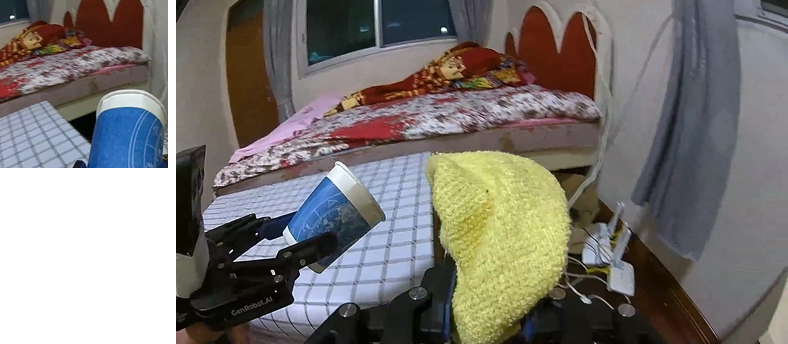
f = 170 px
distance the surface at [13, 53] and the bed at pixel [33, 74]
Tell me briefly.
Looks like 0.88 meters.
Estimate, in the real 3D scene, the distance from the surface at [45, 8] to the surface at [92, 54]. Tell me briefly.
Roughly 1.45 meters.
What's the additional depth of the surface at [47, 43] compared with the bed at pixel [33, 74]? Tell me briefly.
About 0.70 meters further away.
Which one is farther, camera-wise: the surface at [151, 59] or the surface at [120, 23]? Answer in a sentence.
I'd go with the surface at [120, 23].
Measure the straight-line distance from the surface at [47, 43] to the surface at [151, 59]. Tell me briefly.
Estimated: 0.90 meters.
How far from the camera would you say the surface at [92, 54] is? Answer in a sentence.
The camera is 0.90 meters from the surface at [92, 54].
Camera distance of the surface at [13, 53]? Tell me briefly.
Maybe 1.45 meters.
